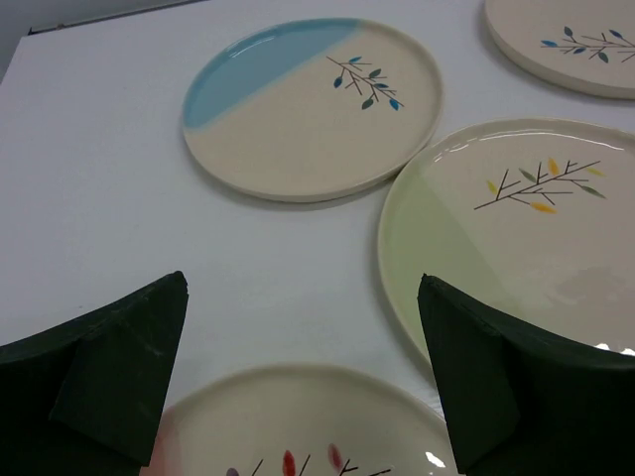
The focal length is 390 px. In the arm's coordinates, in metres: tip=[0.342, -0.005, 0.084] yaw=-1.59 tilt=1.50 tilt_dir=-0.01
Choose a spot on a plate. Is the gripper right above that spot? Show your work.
Plate: pixel (312, 109)
Where the gripper would land: (325, 353)
Error right in the picture ≈ -0.007 m
Error up in the picture ≈ 0.191 m
Picture right, in the arm's axes = (cos(yaw), sin(yaw)) = (cos(-1.59), sin(-1.59)) = (-0.019, -1.000)
Picture up, in the arm's axes = (-sin(yaw), cos(yaw)) = (1.000, -0.019)
Move = error right · picture right + error up · picture up = -0.007 · (-0.019, -1.000) + 0.191 · (1.000, -0.019) = (0.191, 0.003) m
New position = tip + move = (0.342, -0.005) + (0.191, 0.003) = (0.533, -0.002) m
Length of the move = √(0.191² + 0.003²) = 0.191 m
Lined up (within 0.02 m)? 0.191 ≥ 0.02, so no
